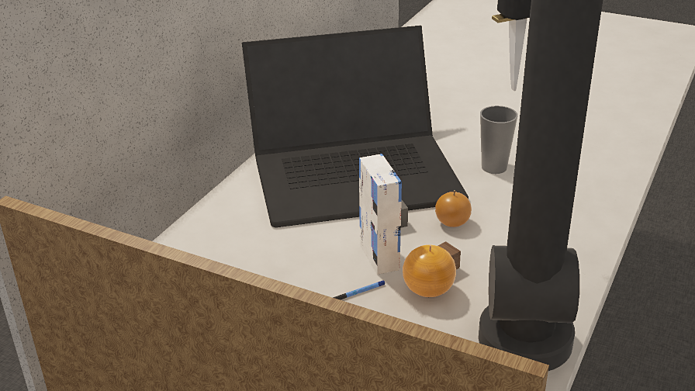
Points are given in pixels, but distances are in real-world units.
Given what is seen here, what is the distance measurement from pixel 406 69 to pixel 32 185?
74.6 centimetres

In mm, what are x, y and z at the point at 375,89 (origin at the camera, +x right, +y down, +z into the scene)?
(55, -211, 1737)

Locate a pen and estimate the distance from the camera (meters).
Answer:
(360, 290), 1.361 meters

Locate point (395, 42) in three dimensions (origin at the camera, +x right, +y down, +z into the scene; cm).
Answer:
(9.5, -30.5, 173.7)

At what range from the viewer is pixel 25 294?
4.075 ft

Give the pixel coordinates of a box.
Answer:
(380, 213)

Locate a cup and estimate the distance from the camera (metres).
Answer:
[496,137], 1.607 metres

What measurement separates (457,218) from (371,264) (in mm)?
173

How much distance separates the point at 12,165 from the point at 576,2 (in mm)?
896

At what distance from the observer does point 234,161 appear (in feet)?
6.49

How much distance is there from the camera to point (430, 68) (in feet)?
6.76

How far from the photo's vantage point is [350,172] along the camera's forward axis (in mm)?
1646

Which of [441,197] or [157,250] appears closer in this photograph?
[157,250]

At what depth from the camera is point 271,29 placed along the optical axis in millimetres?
1988

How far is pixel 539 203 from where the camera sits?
109.4 cm

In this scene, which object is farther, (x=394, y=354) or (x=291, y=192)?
(x=291, y=192)

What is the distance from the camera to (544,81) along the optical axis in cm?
101.1

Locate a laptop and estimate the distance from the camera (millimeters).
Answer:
(341, 121), 1731 millimeters

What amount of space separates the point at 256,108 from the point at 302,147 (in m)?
0.12

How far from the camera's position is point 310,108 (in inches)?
67.65

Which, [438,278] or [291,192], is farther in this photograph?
[291,192]
